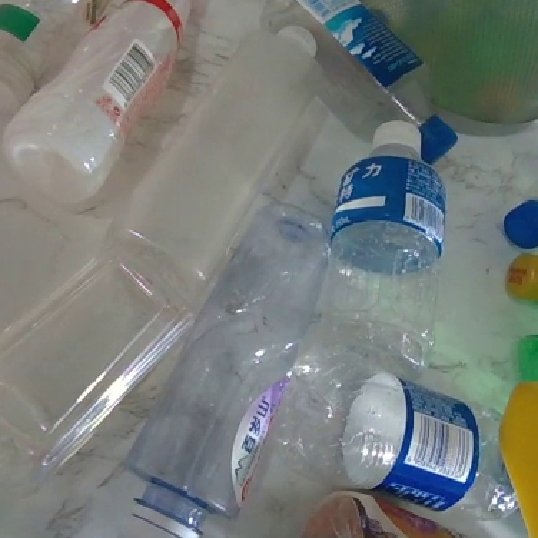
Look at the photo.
- To switch this shot from landscape to portrait, suppose you rotate it a quarter turn to the right, clockwise. Would the white red-cap bottle at 92,109 then sit below or above the crumpled bluish bottle at 233,352?
- Above
- Listing the crumpled bluish bottle at 233,352 and the white red-cap bottle at 92,109 by position from left to right, someone accidentally reversed the order. Which ended up last, the crumpled bluish bottle at 233,352 or the white red-cap bottle at 92,109?
- The white red-cap bottle
- If you cropped rows off the bottom of the photo one at a time, which of the crumpled bluish bottle at 233,352 or the white red-cap bottle at 92,109 would disappear first?
- The crumpled bluish bottle
